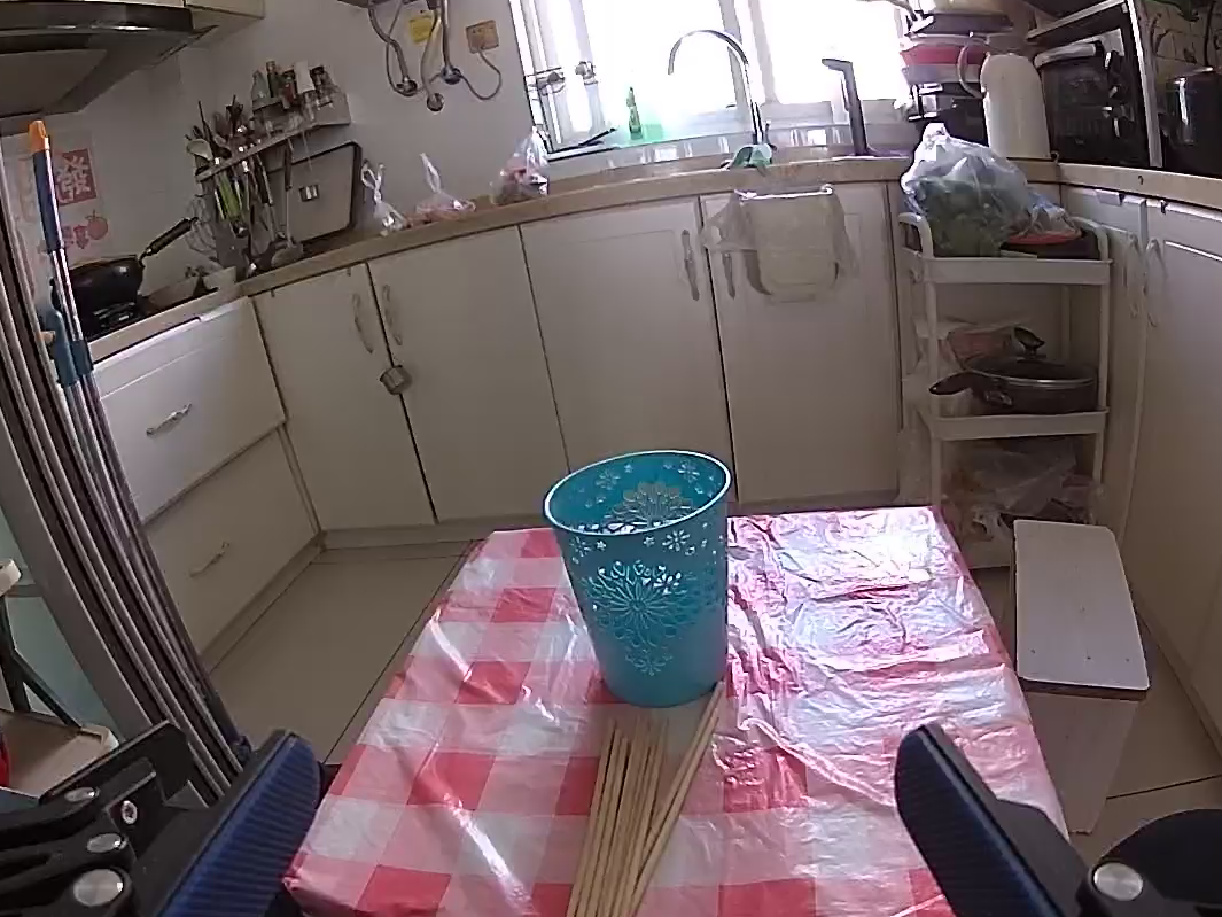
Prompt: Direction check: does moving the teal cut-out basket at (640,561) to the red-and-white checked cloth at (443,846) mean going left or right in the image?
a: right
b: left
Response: b

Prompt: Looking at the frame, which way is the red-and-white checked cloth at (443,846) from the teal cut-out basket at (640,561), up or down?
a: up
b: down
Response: b

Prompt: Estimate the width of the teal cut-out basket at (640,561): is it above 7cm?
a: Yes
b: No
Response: a

